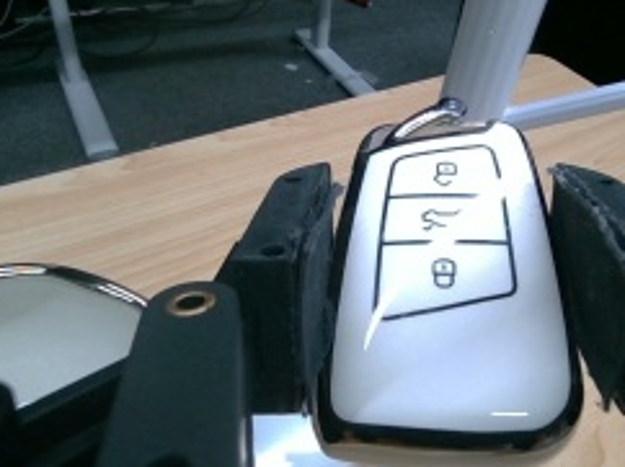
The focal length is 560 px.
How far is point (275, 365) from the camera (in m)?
0.07
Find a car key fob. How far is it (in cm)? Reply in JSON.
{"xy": [450, 390], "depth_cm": 8.0}
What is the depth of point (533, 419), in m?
0.08
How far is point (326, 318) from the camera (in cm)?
8.8
